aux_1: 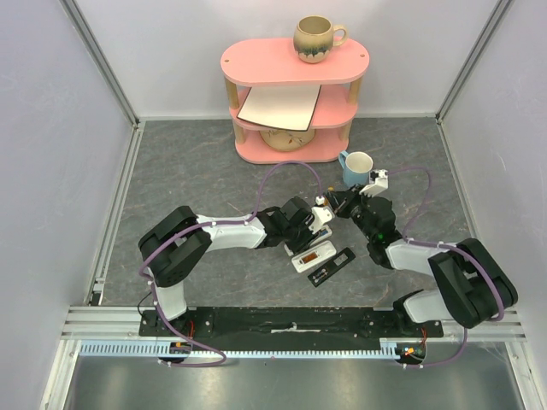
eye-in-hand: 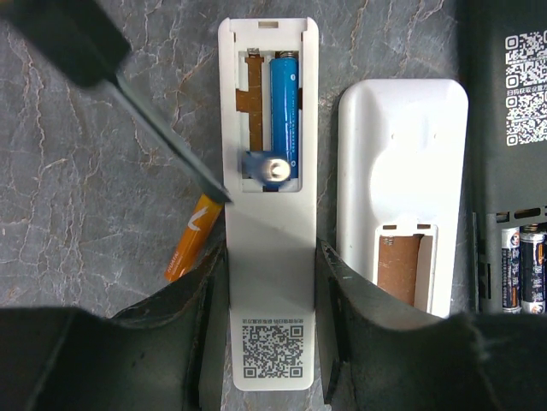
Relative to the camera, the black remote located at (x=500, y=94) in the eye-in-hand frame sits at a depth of 12.7 centimetres.
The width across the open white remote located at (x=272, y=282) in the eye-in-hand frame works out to 3.1 centimetres.
